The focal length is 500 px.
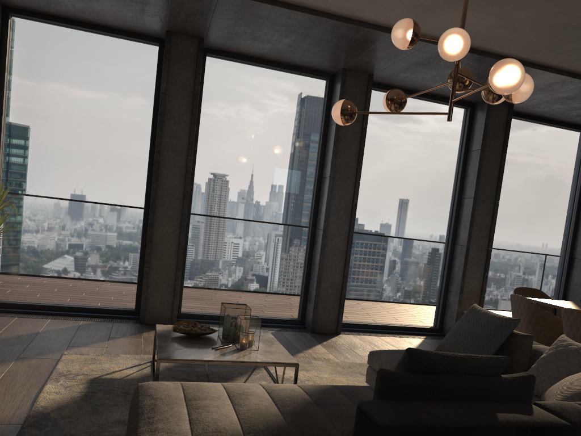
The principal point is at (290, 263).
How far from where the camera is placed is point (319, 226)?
5.86 metres

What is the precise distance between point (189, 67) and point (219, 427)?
4149mm

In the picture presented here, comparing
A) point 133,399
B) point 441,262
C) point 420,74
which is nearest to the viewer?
point 133,399

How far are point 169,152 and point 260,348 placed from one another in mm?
2575

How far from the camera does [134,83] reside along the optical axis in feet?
17.3

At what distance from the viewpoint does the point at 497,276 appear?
6784mm

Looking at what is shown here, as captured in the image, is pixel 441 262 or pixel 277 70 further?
pixel 441 262

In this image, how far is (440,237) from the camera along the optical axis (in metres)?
6.48

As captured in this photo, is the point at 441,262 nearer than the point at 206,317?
No

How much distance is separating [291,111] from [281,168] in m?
0.66

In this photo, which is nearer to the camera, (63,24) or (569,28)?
(569,28)

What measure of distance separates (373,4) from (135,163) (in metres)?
2.87

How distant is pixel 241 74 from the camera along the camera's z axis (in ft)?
18.3

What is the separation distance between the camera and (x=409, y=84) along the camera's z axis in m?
5.87

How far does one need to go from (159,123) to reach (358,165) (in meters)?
2.23

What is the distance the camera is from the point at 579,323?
3921 millimetres

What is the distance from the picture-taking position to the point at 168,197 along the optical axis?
525cm

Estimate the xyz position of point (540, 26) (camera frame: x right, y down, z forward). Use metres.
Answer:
(2.03, -1.92, 4.06)

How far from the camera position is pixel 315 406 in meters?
2.46

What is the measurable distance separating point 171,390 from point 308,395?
0.70 meters

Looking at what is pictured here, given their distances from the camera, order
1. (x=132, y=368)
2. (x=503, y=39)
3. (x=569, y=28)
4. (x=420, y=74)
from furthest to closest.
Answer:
(x=420, y=74), (x=503, y=39), (x=569, y=28), (x=132, y=368)

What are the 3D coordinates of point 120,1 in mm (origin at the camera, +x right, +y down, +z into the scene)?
(-1504, -2322, 4435)

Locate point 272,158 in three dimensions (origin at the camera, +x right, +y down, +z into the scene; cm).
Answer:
(-21, -121, 577)
